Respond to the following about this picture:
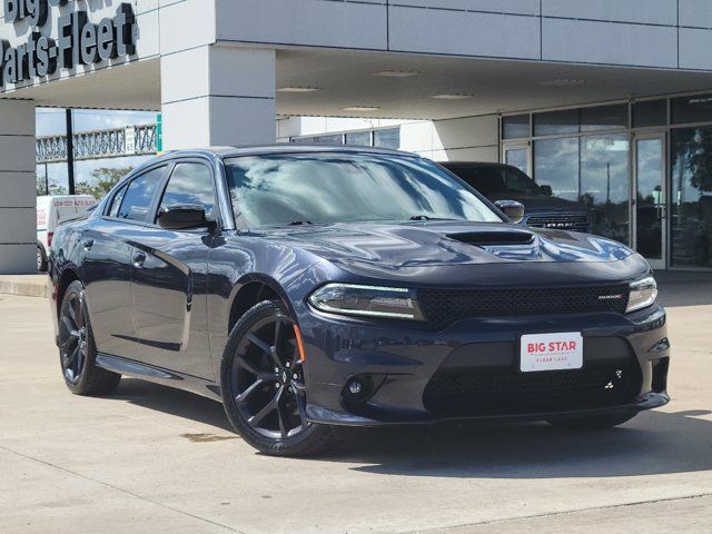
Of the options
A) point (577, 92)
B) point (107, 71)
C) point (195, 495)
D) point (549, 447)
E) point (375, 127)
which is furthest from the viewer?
point (375, 127)

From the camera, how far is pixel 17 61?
2375cm

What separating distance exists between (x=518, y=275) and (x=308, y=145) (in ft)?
6.93

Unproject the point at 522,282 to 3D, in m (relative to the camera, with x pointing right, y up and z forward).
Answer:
(0.73, -0.07, 5.99)

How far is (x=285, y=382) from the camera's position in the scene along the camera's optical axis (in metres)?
6.26

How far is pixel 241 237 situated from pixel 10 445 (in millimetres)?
1561

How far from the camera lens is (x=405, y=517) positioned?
16.6ft

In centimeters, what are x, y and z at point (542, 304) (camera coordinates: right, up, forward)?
(82, -16, 604)

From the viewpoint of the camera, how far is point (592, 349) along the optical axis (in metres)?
6.09

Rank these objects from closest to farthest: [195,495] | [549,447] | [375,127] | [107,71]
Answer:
1. [195,495]
2. [549,447]
3. [107,71]
4. [375,127]

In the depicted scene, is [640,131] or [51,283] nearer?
[51,283]

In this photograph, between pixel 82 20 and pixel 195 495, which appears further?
pixel 82 20

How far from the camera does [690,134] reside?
79.2ft

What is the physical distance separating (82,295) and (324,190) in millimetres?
2066

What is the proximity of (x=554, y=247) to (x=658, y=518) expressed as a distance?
5.91 ft

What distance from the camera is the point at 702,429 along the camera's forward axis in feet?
23.1

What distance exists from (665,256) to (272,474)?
19.7 meters

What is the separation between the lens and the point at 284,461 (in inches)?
246

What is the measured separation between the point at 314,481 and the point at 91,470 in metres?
1.08

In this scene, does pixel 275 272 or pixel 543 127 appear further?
pixel 543 127

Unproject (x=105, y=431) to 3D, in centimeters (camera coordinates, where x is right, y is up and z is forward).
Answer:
(-133, -87, 729)

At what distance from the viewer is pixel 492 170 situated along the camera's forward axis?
803 inches

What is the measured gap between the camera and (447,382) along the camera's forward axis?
19.4ft
